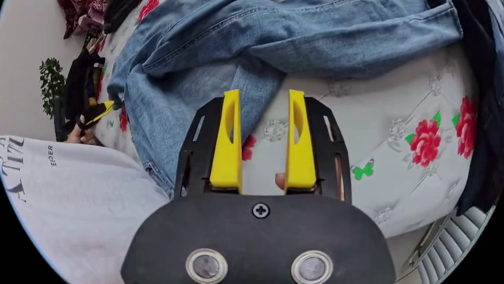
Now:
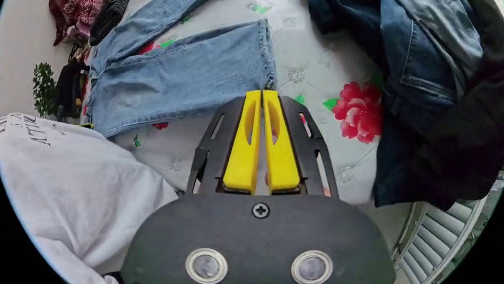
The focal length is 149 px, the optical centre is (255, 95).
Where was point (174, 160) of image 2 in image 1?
hidden
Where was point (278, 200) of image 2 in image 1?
on the gripper
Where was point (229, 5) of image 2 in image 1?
out of view
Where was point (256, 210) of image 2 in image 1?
on the gripper
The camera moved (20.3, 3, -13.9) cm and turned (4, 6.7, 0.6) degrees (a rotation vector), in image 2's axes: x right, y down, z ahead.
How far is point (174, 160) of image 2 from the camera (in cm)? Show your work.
Match in image 1: hidden, so can't triangulate
Depth by eye ≈ 33.0 cm
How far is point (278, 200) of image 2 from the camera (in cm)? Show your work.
Match in image 1: it moves with the camera, so can't triangulate
Depth by eye ≈ 4.7 cm
